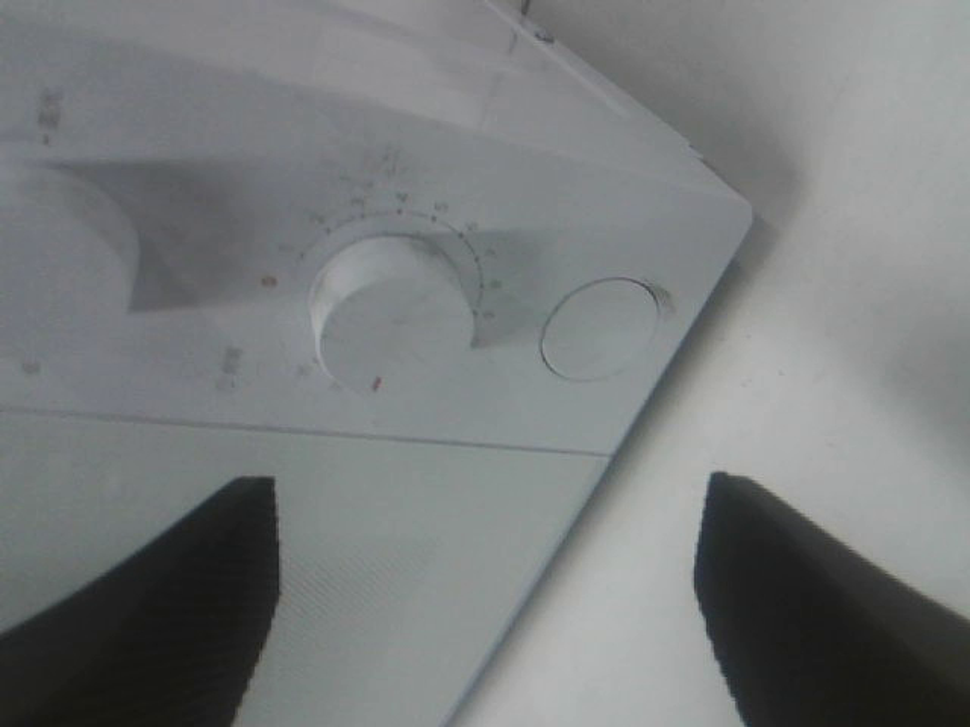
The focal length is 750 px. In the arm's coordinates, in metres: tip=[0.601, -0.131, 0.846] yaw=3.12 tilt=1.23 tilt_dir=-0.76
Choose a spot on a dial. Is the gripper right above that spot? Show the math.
Dial: pixel (396, 311)
Where the gripper would land: (926, 548)
Offset right in the image ≈ -0.038 m
Offset up in the image ≈ 0.050 m
Image right, in the arm's axes = (cos(yaw), sin(yaw)) = (cos(3.12), sin(3.12)) = (-1.000, 0.022)
Image up, in the arm's axes = (-sin(yaw), cos(yaw)) = (-0.022, -1.000)
Move = offset right × image right + offset up × image up = -0.038 × (-1.000, 0.022) + 0.050 × (-0.022, -1.000) = (0.037, -0.051) m
New position = tip + move = (0.601, -0.131) + (0.037, -0.051) = (0.638, -0.182) m
Length of the move = √(0.037² + (-0.051)²) = 0.063 m
Lined up (within 0.02 m)? 0.063 ≥ 0.02, so no
